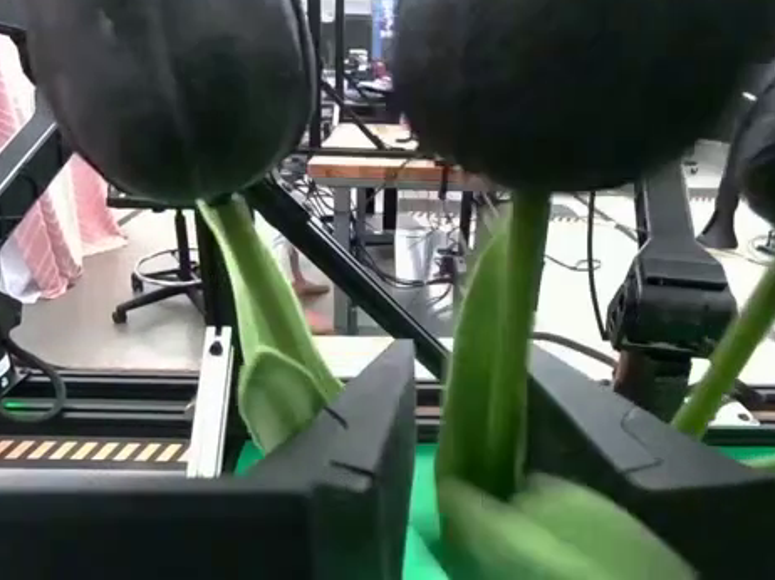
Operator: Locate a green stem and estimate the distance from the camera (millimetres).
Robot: (509, 362), 82 mm
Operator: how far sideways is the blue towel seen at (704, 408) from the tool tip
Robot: Not visible.
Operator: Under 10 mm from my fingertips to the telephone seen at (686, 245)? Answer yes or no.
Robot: Not visible.
